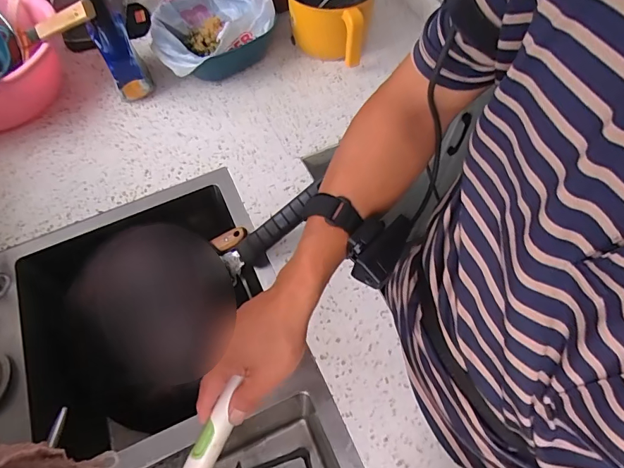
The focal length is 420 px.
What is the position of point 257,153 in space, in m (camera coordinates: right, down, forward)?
(-0.096, -0.139, 0.702)

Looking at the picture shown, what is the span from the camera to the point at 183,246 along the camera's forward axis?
1.905 ft

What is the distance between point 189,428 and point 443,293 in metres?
0.347

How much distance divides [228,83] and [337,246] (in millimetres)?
524

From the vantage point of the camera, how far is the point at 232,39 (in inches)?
28.51

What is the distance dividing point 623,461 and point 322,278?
22.8 centimetres

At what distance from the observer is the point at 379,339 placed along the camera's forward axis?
1.823 ft

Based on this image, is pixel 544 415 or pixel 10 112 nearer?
pixel 544 415

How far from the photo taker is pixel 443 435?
45.0cm

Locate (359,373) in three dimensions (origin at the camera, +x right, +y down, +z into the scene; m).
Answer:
(0.057, 0.174, 0.536)

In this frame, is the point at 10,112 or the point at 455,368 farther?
the point at 10,112

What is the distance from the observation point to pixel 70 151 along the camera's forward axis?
686mm

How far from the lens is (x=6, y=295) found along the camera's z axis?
1.916ft

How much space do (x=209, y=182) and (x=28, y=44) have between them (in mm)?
391

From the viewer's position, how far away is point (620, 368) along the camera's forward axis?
0.772 feet

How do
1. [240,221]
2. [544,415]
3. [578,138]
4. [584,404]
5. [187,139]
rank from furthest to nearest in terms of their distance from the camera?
[187,139], [240,221], [544,415], [584,404], [578,138]

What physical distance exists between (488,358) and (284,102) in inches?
22.66

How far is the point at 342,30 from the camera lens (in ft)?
2.410

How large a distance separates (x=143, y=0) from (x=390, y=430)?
0.955 meters

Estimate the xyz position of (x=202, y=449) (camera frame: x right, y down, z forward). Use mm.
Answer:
(-109, 211, 411)

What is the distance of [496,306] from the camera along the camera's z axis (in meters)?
0.324

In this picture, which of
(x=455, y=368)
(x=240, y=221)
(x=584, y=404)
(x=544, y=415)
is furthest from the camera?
(x=240, y=221)

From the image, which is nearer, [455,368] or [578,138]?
[578,138]
